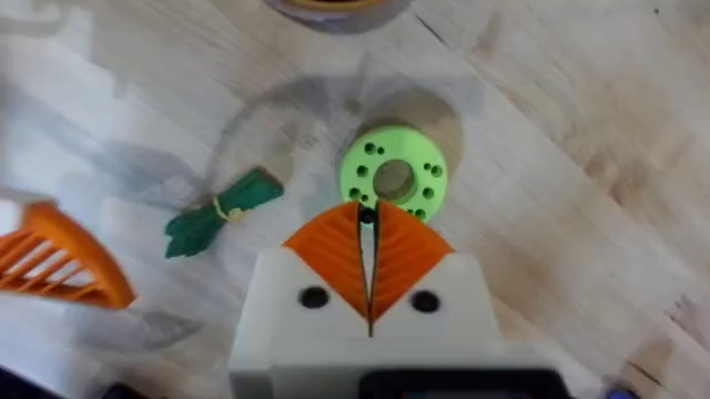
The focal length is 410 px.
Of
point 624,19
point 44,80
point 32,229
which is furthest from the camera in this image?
point 624,19

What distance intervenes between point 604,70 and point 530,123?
7.8 centimetres

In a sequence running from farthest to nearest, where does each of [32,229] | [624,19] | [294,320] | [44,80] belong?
[624,19] > [44,80] > [32,229] > [294,320]

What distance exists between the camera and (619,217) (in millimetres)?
390

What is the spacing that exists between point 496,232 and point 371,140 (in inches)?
5.97

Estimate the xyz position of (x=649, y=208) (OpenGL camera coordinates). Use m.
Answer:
(0.280, -0.015, -0.391)

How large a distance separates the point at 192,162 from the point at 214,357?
18.1 centimetres

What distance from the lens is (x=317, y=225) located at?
0.587ft

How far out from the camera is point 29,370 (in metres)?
0.354

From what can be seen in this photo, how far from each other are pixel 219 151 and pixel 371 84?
0.442 ft

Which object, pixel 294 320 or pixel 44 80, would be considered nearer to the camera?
pixel 294 320

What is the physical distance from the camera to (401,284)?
0.150 metres

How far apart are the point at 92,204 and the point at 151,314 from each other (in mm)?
106

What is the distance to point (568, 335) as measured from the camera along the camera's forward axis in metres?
0.412

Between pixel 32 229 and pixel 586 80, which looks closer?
pixel 32 229

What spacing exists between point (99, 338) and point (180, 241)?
13.1 cm

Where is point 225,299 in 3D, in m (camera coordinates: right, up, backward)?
(-0.119, -0.094, -0.360)

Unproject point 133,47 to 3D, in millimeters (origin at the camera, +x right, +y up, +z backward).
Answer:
(-169, 110, -303)

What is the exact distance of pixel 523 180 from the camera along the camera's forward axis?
36.9 cm

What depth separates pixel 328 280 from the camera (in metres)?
0.152

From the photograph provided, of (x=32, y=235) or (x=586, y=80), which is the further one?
(x=586, y=80)

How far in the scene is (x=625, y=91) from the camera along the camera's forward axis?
362 mm

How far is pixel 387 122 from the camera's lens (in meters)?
0.341
